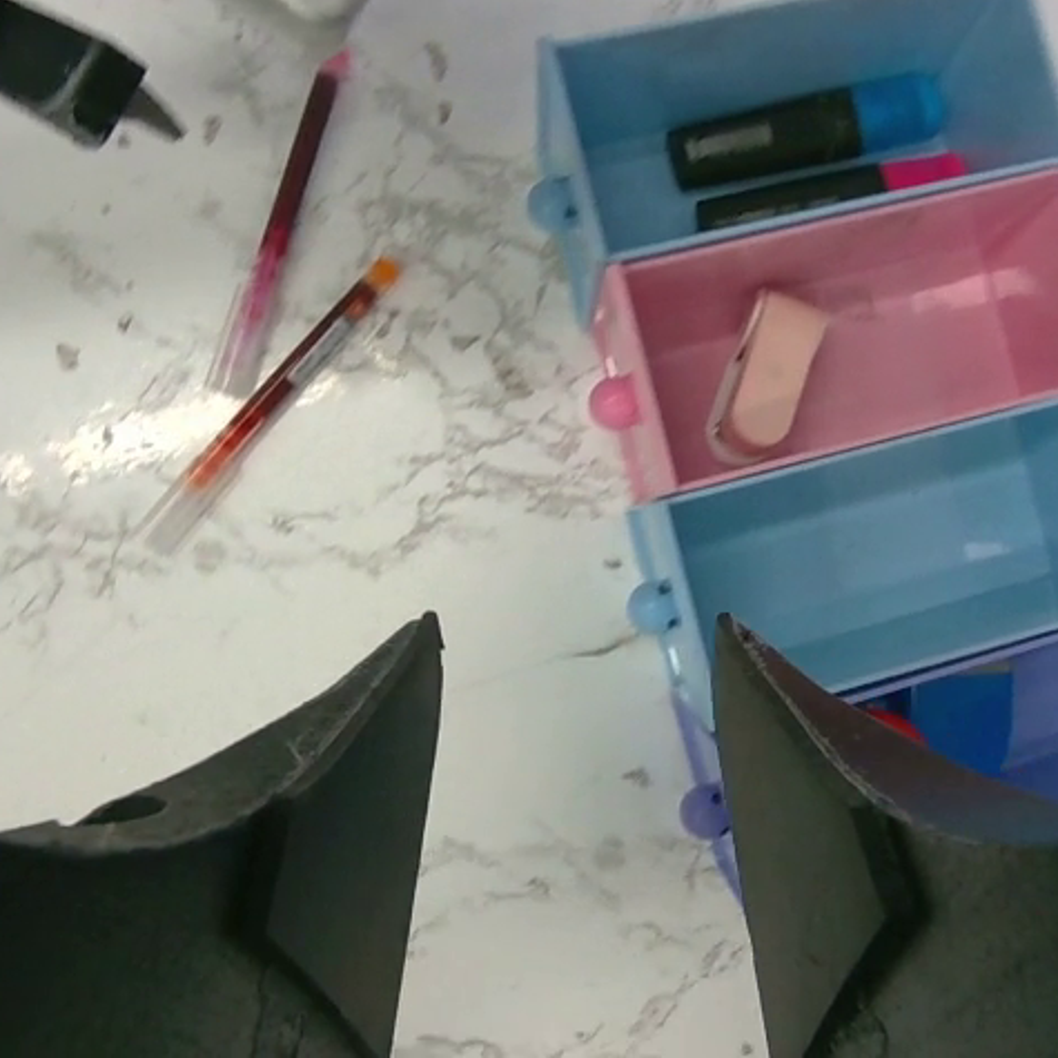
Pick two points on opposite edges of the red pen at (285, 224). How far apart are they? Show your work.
True span ≈ 14.3 cm
Opposite edges: (228, 392), (346, 49)
Span in pixels = √((346 - 228)² + (392 - 49)²) = 363 px
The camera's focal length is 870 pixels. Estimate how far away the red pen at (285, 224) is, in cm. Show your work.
Depth = focal length × true span / span in pixels = 870 × 14.3 / 363 = 34.3 cm
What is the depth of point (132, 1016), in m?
0.054
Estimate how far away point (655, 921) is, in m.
0.344
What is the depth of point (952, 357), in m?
0.352
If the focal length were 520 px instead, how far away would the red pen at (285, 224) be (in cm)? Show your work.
Depth = focal length × true span / span in pixels = 520 × 14.3 / 363 = 20.5 cm
